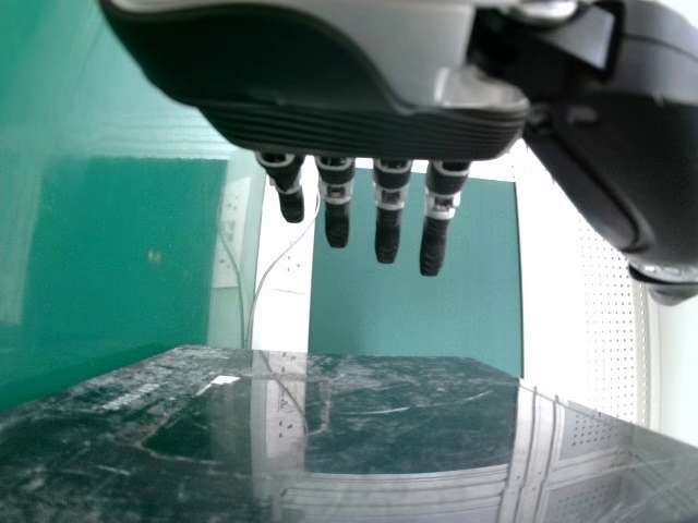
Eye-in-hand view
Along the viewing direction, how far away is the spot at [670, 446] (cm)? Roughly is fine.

14 centimetres

